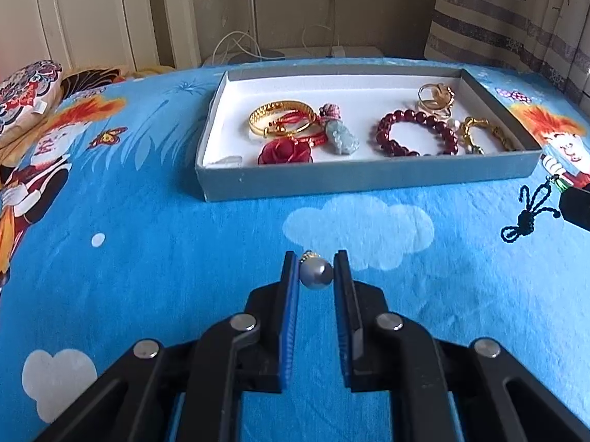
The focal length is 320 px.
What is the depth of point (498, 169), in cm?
24.0
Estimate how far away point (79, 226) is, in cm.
20.4
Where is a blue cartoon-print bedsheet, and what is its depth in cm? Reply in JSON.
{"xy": [101, 248], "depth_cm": 19.2}
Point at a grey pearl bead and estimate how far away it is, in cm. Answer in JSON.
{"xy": [316, 271], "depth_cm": 12.0}
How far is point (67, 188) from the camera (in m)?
0.234
